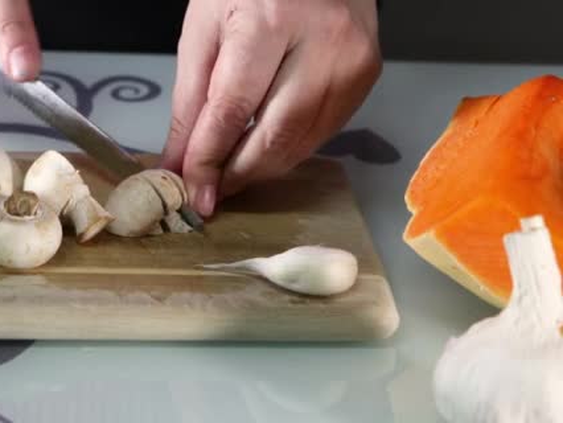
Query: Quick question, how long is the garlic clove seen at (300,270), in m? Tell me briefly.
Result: From one end to the other, the garlic clove seen at (300,270) is roughly 0.065 m.
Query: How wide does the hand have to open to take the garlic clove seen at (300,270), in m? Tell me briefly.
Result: The garlic clove seen at (300,270) is roughly 0.019 m across.
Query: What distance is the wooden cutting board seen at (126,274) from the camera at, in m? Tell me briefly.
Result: The wooden cutting board seen at (126,274) is at a depth of 0.736 m.
